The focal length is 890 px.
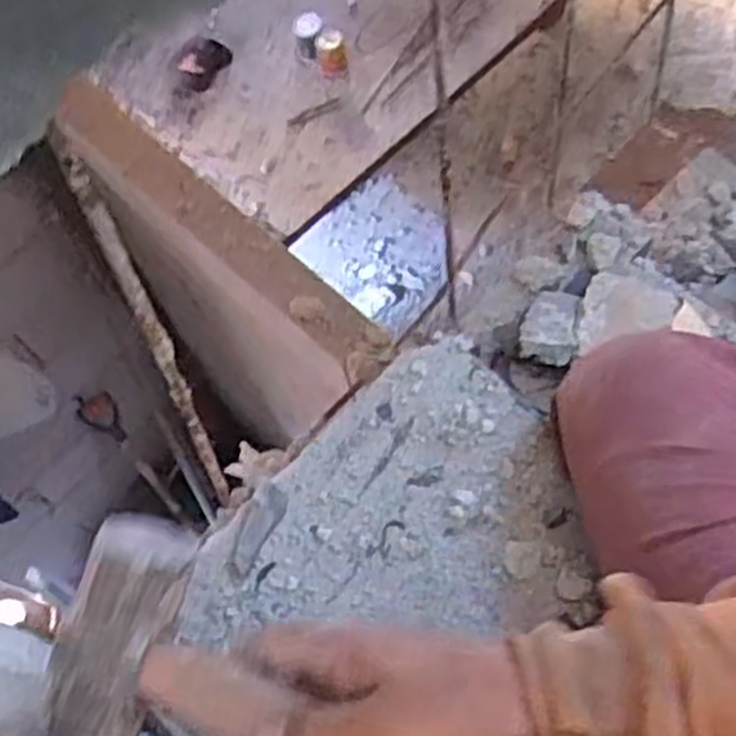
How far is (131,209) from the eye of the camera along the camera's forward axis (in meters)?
1.773

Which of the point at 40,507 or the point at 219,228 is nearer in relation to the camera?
the point at 219,228

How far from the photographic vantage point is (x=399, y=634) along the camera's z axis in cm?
32.7

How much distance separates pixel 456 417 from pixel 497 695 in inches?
13.03

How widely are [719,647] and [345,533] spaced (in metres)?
0.318

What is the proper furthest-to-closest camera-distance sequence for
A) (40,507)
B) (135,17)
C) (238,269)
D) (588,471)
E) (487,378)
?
1. (40,507)
2. (238,269)
3. (487,378)
4. (588,471)
5. (135,17)

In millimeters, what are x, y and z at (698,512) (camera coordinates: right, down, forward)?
(181, 79, 474)

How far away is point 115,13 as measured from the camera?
0.888ft

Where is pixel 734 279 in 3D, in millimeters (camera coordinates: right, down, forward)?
(395, -95, 946)

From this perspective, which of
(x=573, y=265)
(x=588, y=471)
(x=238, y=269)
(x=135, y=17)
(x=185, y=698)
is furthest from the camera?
(x=238, y=269)

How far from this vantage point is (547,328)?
0.770 m

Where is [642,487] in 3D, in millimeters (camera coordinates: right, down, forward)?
(157, 68, 496)

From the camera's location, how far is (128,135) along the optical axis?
5.432 feet

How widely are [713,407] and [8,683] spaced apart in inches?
15.78

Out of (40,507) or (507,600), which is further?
(40,507)

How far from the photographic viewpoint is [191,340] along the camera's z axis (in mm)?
2330

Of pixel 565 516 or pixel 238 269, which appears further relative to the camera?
pixel 238 269

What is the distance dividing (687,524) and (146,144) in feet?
4.544

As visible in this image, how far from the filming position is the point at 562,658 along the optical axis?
309mm

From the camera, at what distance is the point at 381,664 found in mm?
314

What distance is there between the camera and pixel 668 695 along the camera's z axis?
30.2 centimetres

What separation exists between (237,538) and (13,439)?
1.909 m

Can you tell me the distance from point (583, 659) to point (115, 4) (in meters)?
0.256
